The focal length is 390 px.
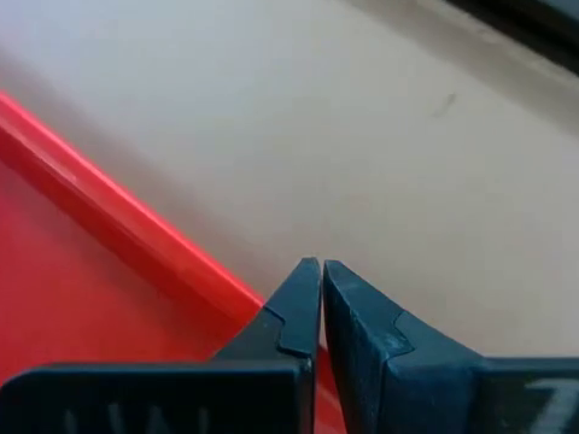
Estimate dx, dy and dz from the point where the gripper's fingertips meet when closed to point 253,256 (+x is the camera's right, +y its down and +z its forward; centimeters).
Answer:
(-2.3, -0.5, 2.9)

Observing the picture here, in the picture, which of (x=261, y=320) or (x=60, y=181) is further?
(x=60, y=181)

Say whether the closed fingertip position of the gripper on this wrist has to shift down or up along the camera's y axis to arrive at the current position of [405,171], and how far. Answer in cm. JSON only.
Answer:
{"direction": "up", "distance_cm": 3.4}

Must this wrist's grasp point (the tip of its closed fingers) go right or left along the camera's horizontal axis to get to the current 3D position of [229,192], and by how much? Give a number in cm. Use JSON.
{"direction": "left", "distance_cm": 3.2}

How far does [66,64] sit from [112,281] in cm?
8.5

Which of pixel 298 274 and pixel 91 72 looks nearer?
pixel 298 274

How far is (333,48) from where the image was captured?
0.457ft

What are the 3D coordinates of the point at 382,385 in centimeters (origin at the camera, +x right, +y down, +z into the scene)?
(1.5, 2.6, 6.1)

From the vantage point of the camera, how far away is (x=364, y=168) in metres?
0.135

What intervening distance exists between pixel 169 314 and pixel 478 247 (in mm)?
111

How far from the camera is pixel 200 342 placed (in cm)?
14.2

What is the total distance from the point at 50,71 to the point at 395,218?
0.463ft

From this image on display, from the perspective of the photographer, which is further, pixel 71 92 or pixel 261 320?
pixel 71 92

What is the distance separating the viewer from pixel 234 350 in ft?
0.198

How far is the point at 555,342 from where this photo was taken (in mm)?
126

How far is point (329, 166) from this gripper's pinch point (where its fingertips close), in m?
0.045

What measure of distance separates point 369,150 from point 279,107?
0.115ft

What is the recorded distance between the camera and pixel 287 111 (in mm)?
139

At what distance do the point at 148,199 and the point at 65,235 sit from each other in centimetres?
3.6

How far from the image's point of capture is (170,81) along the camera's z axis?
5.65 inches

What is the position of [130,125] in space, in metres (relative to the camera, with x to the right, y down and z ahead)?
(-0.058, -0.034, 0.144)

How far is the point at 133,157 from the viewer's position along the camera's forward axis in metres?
0.143

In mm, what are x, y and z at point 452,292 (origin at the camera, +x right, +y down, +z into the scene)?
(54, 25, 130)

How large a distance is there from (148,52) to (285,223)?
8.2 centimetres

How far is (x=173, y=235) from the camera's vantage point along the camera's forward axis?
140 millimetres
